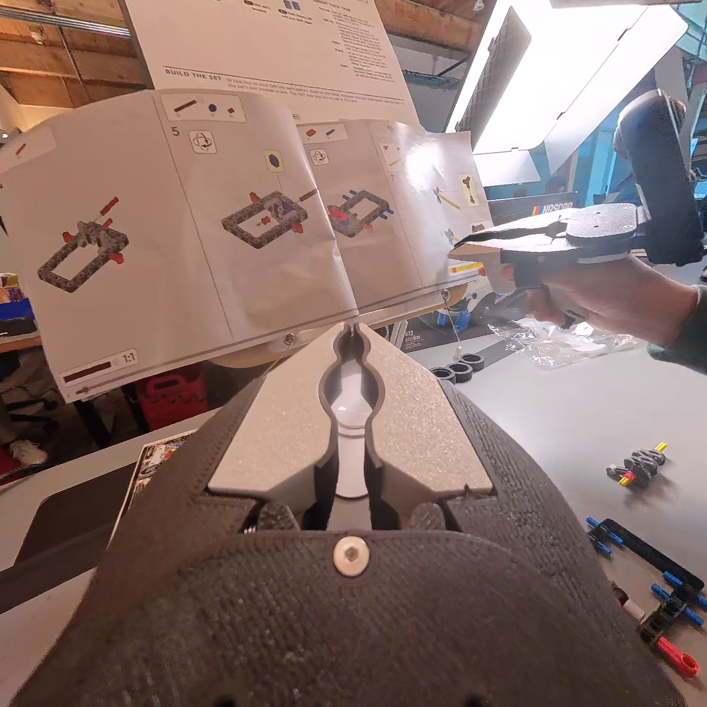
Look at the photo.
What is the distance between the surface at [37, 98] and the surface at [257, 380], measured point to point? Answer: Roughly 766.3 cm.
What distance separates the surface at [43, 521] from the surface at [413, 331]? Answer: Roughly 56.0 cm.
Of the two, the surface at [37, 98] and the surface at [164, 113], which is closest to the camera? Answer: The surface at [164, 113].
